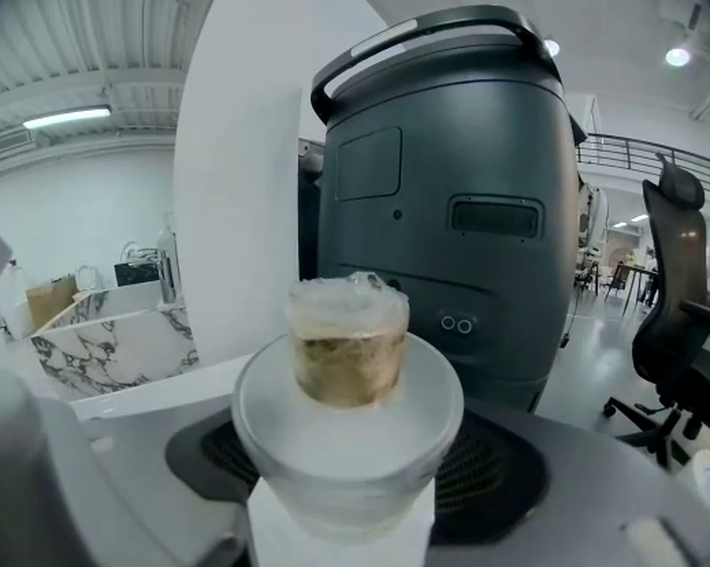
Operator: Determine whether the surface at (251, 194) or the surface at (458, 171) is closer to the camera.
Robot: surface at (458, 171)
Operator: Determine whether the surface at (289, 137) or the dark grey bin @ (463, 182) is closer to the camera.
Robot: dark grey bin @ (463, 182)
Operator: Determine whether the surface at (378, 216) or the surface at (523, 316) is closer to the camera.
Robot: surface at (523, 316)
Operator: Under 24 centimeters from the camera, the surface at (416, 242)? Answer yes or no.
Robot: no
Operator: distance from camera to the surface at (527, 380), in cm? No need to be exact.
Robot: 25
Operator: Could you work out the distance between the dark grey bin @ (463, 182) and the surface at (289, 137), in cm? No need to be exact.
Robot: 36
Operator: How far from the surface at (251, 194) is the surface at (458, 171), in cm? No need to be exact.
Robot: 36
